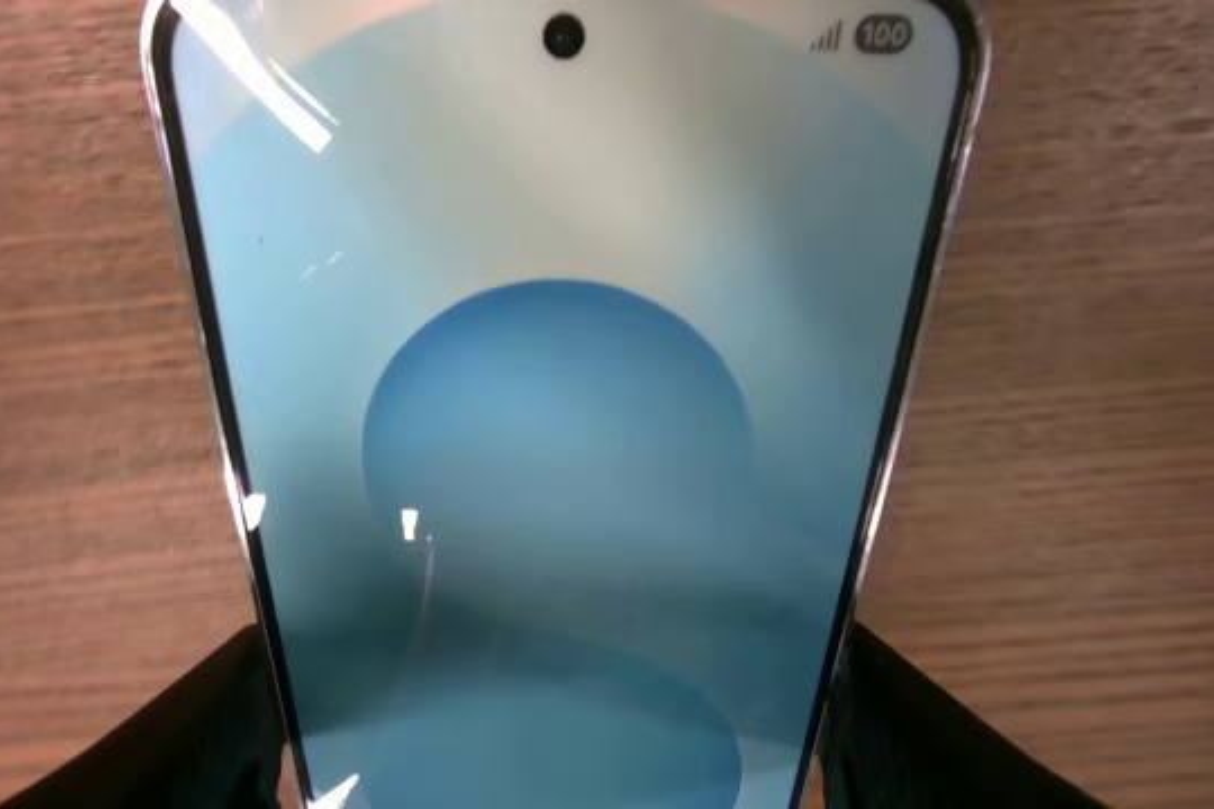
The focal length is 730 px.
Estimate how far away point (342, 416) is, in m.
0.073
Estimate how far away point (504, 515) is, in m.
0.077
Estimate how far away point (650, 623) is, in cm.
8.3
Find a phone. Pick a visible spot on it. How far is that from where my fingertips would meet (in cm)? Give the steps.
Where the fingertips would meet: pixel (545, 664), depth ≈ 9.5 cm
Phone: pixel (563, 216), depth ≈ 6.8 cm
Forward = object depth - fingertip depth = 6.8 - 9.5 = -2.7 cm
Right of the fingertips ≈ 0.2 cm
Down from the fingertips ≈ -5.1 cm
Total distance = √(forward² + right² + down²) = √((-2.7)² + 0.2² + (-5.1)²) = 5.8 cm
